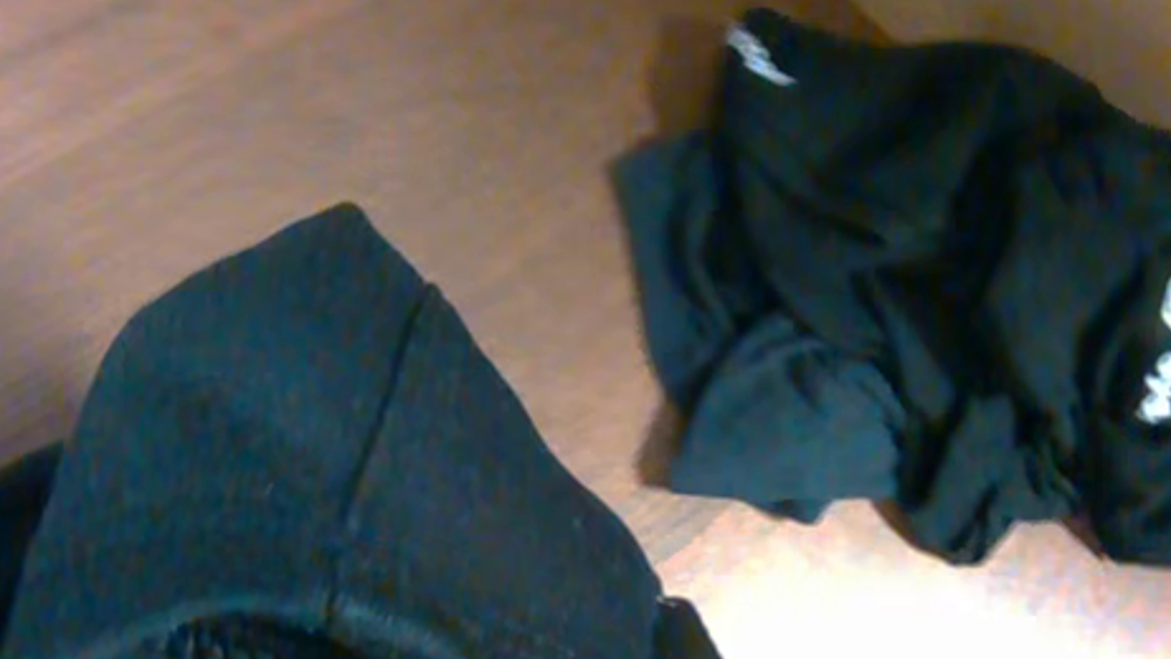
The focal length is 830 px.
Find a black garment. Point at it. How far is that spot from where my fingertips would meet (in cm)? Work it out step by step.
Where the fingertips would meet: at (622, 641), depth ≈ 9.5 cm
Black garment: at (926, 231), depth ≈ 31.4 cm
Forward = object depth − fingertip depth = 31.4 − 9.5 = 21.9 cm
Right of the fingertips ≈ 11.6 cm
Down from the fingertips ≈ -7.6 cm
Straight-line distance = √(forward² + right² + down²) = √(21.9² + 11.6² + (-7.6)²) = 25.9 cm
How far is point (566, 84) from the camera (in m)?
0.38
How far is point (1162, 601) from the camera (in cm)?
36.1
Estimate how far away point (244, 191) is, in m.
0.33
